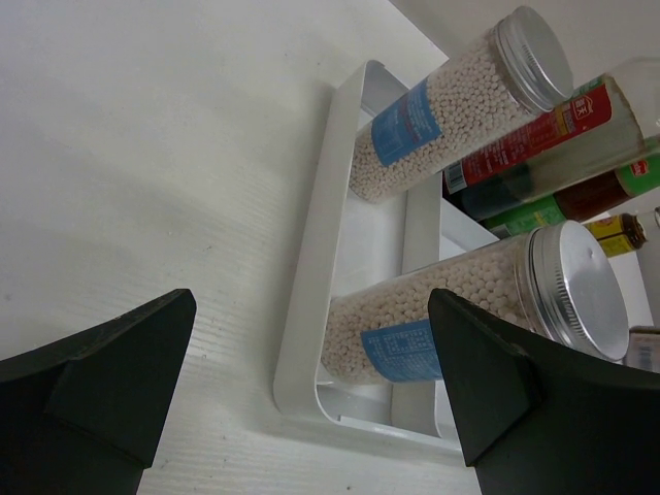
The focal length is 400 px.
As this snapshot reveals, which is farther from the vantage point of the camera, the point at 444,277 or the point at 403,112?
the point at 403,112

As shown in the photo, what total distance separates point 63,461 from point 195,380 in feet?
0.416

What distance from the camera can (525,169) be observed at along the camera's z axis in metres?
0.303

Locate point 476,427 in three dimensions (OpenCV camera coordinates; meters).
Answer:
(0.040, 0.045, 0.103)

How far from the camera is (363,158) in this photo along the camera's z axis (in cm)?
29.4

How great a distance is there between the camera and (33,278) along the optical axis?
6.90 inches

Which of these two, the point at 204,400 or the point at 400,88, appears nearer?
the point at 204,400

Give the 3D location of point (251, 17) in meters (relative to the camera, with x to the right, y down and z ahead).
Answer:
(-0.055, -0.183, 0.309)

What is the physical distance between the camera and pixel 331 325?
0.792 feet

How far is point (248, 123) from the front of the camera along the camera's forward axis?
0.275 meters

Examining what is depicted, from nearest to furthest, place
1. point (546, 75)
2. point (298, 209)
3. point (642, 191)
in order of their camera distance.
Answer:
point (546, 75), point (298, 209), point (642, 191)

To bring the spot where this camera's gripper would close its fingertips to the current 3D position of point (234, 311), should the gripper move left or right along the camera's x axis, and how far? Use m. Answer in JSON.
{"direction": "left", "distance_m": 0.045}

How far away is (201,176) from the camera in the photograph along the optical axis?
24.1 centimetres

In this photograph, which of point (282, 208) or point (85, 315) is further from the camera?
point (282, 208)

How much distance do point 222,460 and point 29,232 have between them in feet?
0.462

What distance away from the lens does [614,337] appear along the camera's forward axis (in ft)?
0.507

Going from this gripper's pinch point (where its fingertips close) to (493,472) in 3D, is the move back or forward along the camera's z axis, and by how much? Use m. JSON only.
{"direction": "back", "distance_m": 0.057}

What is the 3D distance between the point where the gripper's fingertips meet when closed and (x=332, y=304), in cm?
11.1

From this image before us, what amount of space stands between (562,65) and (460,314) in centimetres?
19.7

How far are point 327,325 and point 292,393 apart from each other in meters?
0.050

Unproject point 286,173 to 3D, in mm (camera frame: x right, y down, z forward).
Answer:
(-25, -56, 282)

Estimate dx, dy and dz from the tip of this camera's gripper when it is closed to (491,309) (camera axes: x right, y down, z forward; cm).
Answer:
(7.3, 0.6, 1.2)

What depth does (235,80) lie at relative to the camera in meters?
0.280

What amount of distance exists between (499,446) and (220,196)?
0.659 feet

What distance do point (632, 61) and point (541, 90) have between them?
10.3cm

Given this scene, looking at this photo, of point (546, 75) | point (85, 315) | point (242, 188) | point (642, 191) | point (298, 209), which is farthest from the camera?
point (642, 191)

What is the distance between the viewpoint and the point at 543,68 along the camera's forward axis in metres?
0.207
